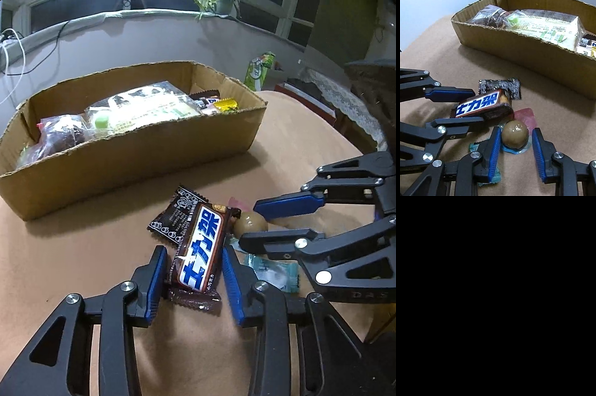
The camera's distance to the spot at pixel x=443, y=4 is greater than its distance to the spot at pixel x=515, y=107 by 22 cm.
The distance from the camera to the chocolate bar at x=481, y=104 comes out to 13 cm.
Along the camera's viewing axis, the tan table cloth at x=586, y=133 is 11 cm out.
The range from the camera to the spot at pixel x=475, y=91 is 17 cm.
